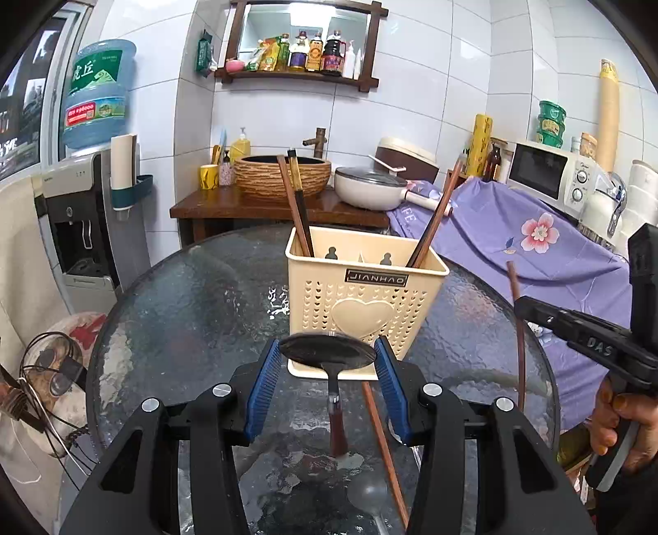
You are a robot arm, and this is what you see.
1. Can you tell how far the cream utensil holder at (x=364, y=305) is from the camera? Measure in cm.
Depth: 21.9 cm.
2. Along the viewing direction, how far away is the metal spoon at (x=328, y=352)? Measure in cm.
I'd say 11.3 cm.
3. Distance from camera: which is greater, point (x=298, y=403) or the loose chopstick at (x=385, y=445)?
Probably point (x=298, y=403).
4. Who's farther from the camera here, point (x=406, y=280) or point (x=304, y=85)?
Point (x=304, y=85), I'd say.
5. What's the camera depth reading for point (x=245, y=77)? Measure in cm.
It's roughly 88.2 cm from the lens.
